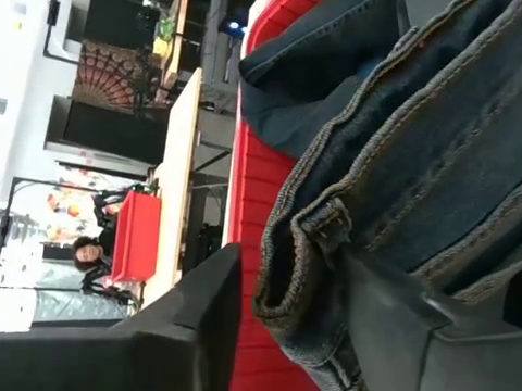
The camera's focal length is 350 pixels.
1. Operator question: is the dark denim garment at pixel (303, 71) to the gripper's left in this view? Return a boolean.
false
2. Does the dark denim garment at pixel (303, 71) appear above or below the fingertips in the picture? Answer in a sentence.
In the picture, the dark denim garment at pixel (303, 71) is above the fingertips.
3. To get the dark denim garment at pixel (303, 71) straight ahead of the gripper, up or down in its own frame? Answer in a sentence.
Shift up.
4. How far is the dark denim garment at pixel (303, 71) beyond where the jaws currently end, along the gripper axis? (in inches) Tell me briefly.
Around 15.7 inches to go.
